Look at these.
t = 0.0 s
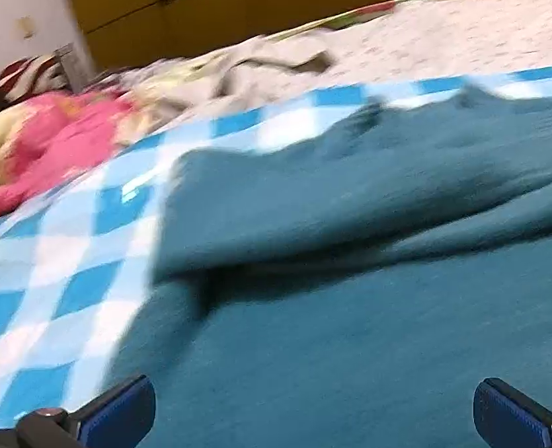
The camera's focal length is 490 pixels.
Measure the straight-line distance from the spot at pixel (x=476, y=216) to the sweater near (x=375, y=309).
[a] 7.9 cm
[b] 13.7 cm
a
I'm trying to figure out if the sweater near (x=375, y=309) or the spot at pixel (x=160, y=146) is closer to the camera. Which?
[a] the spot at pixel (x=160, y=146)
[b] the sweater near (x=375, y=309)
b
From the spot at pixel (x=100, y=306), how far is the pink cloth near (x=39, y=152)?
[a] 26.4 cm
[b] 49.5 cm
b
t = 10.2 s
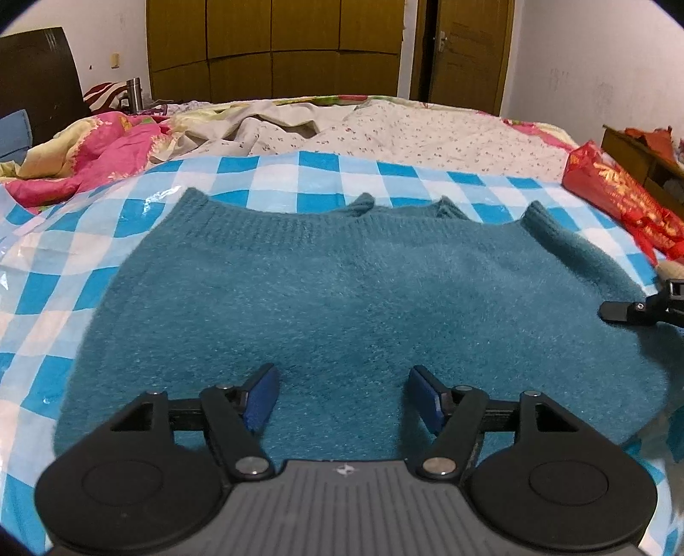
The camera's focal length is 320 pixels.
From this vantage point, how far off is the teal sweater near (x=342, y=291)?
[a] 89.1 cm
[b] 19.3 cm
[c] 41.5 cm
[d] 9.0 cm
b
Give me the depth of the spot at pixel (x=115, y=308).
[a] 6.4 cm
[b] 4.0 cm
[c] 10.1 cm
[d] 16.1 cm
d
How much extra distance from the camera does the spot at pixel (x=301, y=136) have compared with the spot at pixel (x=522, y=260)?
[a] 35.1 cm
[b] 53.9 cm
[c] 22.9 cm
a
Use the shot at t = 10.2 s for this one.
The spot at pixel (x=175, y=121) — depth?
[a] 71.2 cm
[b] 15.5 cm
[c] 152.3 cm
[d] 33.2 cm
a
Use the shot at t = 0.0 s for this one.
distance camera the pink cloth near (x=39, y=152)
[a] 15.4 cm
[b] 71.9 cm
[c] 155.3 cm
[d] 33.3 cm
b
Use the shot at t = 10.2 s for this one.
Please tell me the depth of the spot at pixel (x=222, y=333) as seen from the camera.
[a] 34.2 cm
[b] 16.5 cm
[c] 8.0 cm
b
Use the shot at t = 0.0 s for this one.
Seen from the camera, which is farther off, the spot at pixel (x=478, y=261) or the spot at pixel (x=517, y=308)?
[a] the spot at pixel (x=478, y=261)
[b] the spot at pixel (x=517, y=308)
a
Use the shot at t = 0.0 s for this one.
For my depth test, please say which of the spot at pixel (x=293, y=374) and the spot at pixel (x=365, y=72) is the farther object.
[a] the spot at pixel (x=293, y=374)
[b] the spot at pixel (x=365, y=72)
b
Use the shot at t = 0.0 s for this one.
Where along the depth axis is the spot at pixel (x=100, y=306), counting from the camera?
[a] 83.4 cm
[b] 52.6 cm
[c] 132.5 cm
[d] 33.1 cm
d
